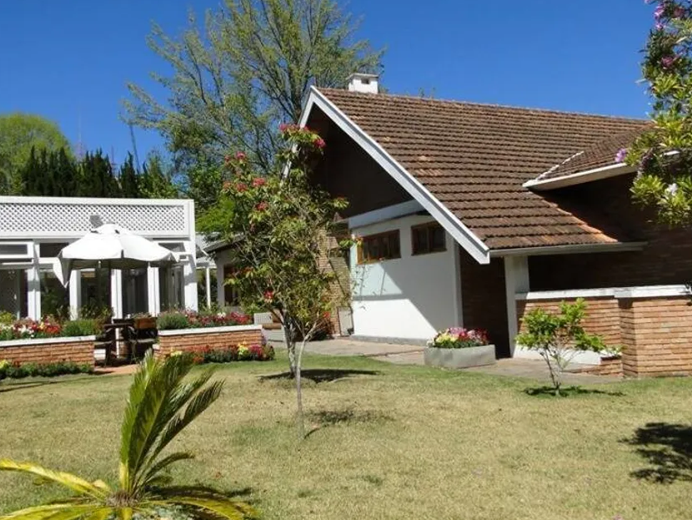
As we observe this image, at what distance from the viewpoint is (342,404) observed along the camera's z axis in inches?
345

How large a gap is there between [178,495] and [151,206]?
15.6m

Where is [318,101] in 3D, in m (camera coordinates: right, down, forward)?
(-0.68, -3.96, 17.33)

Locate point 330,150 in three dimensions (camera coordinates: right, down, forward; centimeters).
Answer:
(-44, -310, 1967)

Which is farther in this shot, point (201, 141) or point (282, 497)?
point (201, 141)

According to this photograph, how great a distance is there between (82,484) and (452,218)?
9.22m

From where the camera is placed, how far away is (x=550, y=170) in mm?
15770

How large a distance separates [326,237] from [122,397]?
3.91m

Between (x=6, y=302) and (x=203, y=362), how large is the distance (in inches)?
330

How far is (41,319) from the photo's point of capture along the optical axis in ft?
52.3

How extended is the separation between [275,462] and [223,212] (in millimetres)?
22158

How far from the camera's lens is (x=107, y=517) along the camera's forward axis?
162 inches

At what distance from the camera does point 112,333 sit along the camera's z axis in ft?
48.4

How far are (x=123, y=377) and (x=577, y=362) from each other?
7877 millimetres

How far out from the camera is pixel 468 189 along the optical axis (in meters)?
14.0

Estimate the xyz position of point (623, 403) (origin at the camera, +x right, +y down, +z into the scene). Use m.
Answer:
(3.32, 1.72, 8.28)

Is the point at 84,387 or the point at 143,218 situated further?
the point at 143,218

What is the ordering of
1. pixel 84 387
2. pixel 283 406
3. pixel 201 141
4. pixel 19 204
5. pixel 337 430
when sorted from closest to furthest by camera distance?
pixel 337 430 → pixel 283 406 → pixel 84 387 → pixel 19 204 → pixel 201 141

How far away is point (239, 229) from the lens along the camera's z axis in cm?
937

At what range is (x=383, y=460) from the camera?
19.9 feet

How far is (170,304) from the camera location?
20.1m

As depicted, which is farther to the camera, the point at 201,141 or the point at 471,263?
the point at 201,141

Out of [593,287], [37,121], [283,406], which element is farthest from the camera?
[37,121]
